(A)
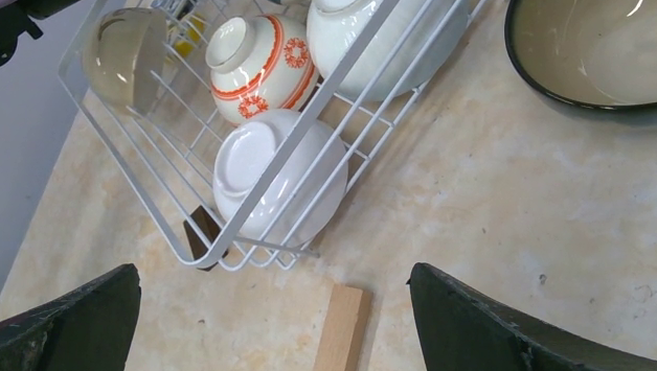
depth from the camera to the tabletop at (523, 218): 284 mm.
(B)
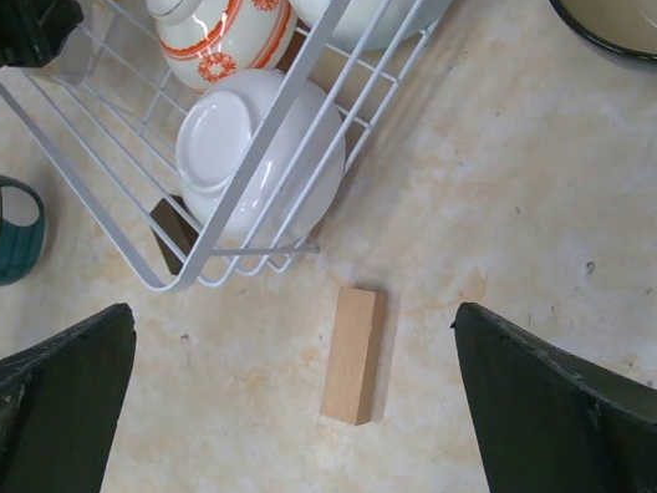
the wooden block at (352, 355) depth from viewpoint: 306 mm.
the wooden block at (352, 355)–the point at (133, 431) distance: 225 mm.
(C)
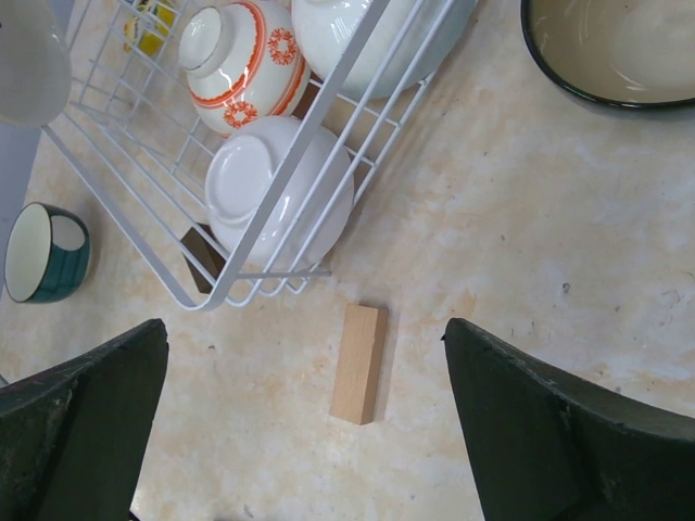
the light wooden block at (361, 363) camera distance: 304 mm.
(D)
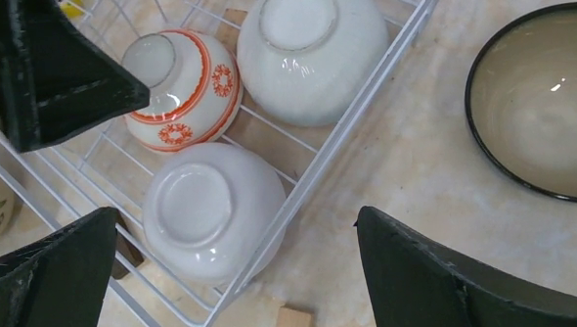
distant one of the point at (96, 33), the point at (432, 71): The point at (96, 33).
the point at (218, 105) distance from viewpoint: 329 mm.
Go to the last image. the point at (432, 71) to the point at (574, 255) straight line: 162 mm.
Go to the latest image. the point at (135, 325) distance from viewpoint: 352 mm.
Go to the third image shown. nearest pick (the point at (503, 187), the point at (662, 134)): The point at (662, 134).
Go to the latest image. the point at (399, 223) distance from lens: 127 mm.
